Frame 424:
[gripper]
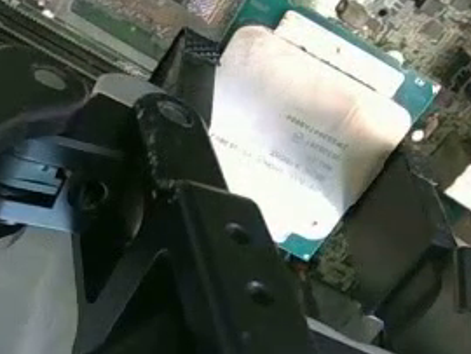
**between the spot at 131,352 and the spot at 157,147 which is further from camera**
the spot at 157,147

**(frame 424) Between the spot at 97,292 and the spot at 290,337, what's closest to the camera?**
the spot at 290,337

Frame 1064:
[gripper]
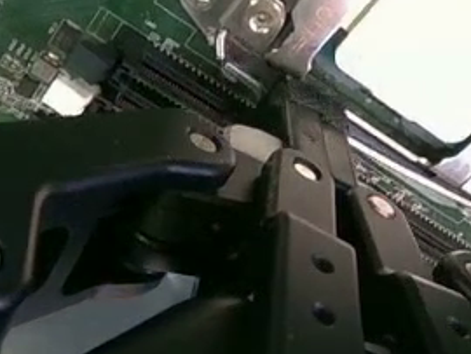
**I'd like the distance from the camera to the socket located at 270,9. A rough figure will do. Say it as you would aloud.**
fourteen centimetres

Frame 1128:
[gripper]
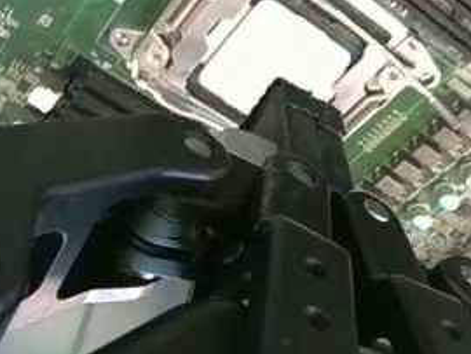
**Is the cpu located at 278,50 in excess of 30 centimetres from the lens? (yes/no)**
no

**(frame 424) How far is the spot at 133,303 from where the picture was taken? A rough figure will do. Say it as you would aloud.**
ten centimetres

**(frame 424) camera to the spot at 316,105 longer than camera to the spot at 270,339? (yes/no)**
yes

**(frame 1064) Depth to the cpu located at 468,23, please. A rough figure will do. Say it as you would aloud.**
fourteen centimetres

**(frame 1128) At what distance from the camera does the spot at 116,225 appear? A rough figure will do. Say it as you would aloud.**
eleven centimetres

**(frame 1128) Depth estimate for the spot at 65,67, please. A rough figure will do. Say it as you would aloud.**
twenty-five centimetres

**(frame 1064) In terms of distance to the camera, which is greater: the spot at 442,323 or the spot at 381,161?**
the spot at 381,161

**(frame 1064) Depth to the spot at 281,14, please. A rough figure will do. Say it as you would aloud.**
fourteen centimetres

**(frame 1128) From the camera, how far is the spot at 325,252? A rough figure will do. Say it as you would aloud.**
ten centimetres

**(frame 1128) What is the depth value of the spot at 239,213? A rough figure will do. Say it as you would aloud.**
twelve centimetres

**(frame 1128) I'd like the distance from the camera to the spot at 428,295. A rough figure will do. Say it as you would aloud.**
ten centimetres

